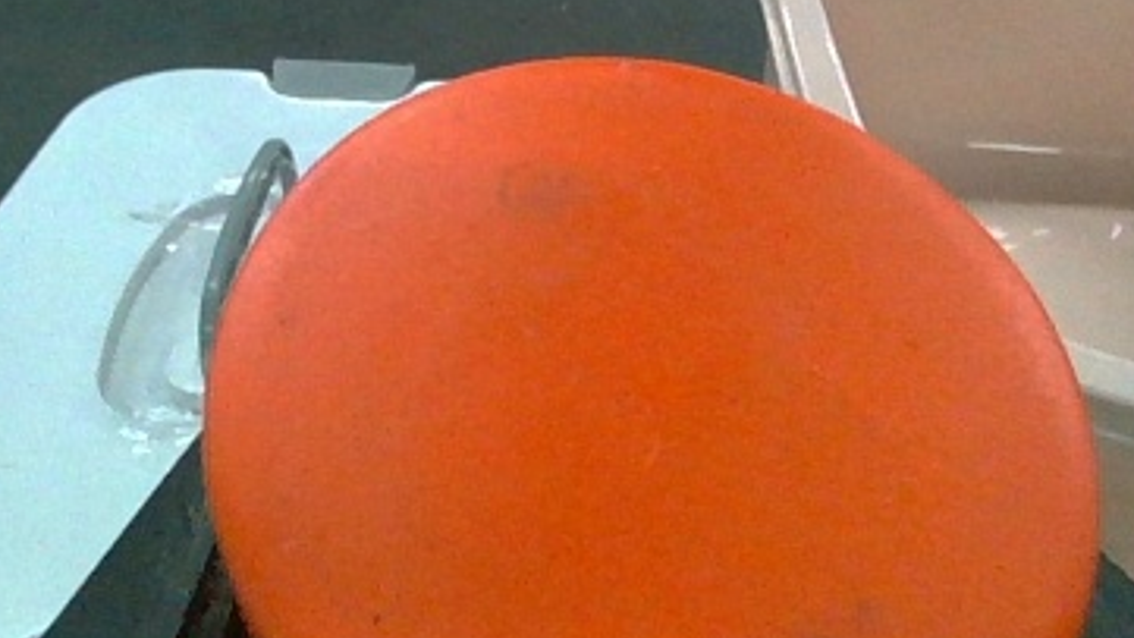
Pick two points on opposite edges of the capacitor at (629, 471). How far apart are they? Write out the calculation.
Real size ≈ 4.5 cm
Opposite edges: (208, 471), (1097, 471)
Size in the image = 1097 - 208 = 889 px
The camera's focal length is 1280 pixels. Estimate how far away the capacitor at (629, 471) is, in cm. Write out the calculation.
Depth = focal length * real size / size in the image = 1280 * 4.5 / 889 = 6.5 cm
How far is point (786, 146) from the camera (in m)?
0.071
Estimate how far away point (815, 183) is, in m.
0.069
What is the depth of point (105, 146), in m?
0.535
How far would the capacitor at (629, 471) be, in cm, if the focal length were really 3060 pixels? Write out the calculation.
Depth = focal length * real size / size in the image = 3060 * 4.5 / 889 = 15.5 cm
